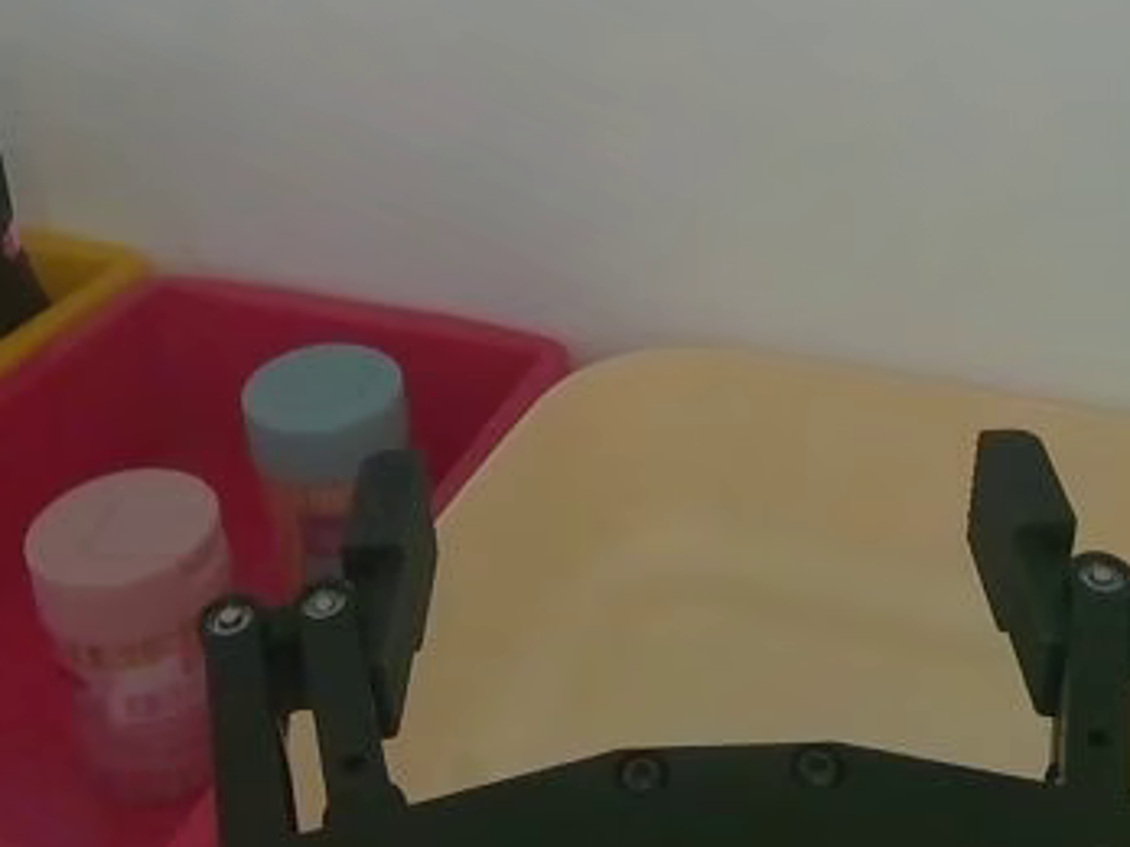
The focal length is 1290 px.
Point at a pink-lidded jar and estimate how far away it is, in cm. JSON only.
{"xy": [128, 558], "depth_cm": 32.6}
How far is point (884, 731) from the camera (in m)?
0.376
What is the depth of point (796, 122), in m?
0.401
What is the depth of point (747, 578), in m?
0.429
